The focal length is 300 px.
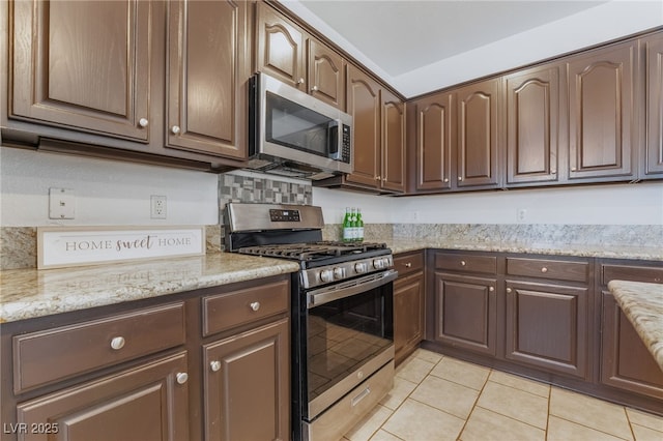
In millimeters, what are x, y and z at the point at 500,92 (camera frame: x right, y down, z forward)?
(1367, -1032, 2422)

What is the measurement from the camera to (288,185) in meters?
2.13

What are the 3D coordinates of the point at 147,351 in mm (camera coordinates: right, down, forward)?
(-539, 384, 880)

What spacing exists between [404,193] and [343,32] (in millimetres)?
1485

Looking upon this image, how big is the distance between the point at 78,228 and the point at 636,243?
335cm

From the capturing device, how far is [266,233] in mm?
1896

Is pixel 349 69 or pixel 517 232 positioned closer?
pixel 349 69

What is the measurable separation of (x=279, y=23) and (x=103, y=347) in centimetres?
168

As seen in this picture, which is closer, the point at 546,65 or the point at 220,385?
the point at 220,385

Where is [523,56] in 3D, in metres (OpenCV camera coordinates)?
(1.66, -1.42, 2.59)

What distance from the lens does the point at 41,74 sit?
3.09ft

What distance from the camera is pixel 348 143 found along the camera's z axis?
2.02m

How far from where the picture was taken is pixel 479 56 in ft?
9.14

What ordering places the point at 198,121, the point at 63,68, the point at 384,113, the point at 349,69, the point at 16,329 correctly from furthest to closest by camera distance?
the point at 384,113, the point at 349,69, the point at 198,121, the point at 63,68, the point at 16,329

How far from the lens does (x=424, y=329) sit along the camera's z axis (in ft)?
8.05

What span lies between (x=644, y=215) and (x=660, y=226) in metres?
0.10

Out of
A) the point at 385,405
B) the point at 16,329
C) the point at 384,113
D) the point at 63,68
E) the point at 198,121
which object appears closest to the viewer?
the point at 16,329

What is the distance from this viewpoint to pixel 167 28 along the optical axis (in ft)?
3.96

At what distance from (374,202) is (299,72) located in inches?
61.7

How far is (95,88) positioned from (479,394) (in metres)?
2.48

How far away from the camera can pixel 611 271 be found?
1779 millimetres

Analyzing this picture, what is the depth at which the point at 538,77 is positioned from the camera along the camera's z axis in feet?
7.43

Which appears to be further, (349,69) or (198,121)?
(349,69)
